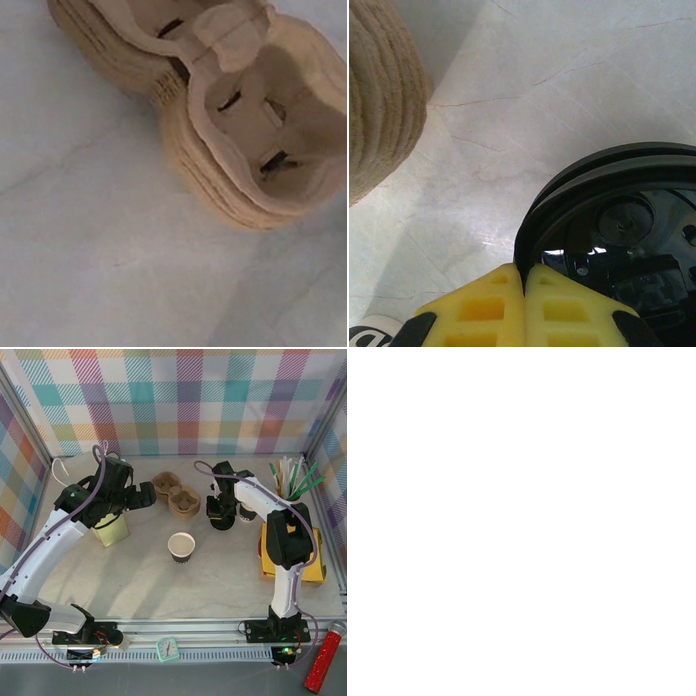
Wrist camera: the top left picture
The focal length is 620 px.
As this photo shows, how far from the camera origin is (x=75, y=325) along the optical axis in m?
0.375

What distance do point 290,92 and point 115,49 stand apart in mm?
116

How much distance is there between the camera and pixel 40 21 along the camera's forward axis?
414 mm

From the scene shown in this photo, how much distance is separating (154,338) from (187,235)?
0.231 feet

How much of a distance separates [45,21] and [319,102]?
0.187 metres

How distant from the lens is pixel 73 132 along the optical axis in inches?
15.91

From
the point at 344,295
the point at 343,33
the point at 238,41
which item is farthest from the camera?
the point at 343,33

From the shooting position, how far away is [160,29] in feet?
1.250

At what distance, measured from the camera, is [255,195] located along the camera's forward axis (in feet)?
1.089

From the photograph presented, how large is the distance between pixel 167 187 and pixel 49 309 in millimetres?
111

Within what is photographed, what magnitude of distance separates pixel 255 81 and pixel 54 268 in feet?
0.563

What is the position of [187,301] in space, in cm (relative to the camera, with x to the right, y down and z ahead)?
(0.9, 8.3, 40.3)

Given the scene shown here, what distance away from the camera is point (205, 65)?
34.2cm

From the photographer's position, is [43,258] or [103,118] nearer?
[43,258]

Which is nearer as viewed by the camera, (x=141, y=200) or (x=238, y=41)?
(x=238, y=41)

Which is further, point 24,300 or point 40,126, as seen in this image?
point 40,126

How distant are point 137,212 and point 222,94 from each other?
0.316 feet

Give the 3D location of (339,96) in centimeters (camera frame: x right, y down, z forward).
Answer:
(9.8, -4.6, 37.4)

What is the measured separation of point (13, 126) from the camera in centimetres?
39.1

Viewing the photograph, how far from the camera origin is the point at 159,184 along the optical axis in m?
0.416

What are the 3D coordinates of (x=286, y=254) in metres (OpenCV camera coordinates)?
(0.078, 0.056, 0.437)

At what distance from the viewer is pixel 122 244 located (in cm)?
39.7

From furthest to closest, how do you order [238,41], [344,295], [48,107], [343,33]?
[343,33], [344,295], [48,107], [238,41]
